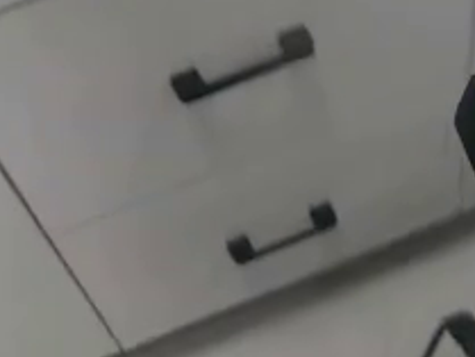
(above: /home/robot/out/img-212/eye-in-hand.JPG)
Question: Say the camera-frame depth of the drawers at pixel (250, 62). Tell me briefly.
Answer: Looks like 55.4 cm.

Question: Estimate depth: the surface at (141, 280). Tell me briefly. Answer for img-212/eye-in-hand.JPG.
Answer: The surface at (141, 280) sits about 70.1 cm away.

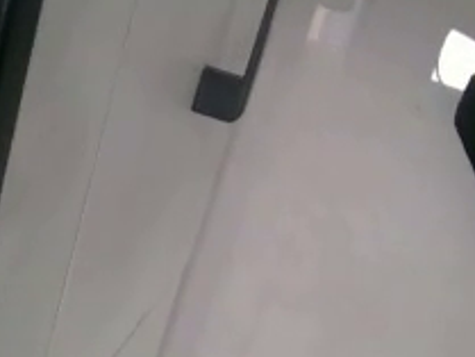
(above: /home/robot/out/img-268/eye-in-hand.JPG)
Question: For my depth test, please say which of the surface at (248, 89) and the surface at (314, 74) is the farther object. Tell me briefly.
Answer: The surface at (314, 74) sits farther back.

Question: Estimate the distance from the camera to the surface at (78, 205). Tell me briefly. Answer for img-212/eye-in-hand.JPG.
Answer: Close to 59.1 cm.

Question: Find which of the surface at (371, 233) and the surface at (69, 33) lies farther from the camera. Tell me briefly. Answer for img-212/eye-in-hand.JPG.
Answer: The surface at (371, 233) is further away.

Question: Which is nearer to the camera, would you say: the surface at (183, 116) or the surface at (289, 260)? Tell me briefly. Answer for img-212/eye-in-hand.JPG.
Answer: Closer: the surface at (183, 116)

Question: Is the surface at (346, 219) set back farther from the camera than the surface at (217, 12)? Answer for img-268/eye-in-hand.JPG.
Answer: yes

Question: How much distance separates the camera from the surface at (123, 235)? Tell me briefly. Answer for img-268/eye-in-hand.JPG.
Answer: It's 32.0 cm away.

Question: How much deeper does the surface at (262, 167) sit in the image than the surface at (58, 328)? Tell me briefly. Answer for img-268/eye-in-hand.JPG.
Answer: Close to 29.2 cm.

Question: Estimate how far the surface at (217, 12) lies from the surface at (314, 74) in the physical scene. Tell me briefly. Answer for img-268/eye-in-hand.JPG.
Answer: Somewhere around 22.8 cm.

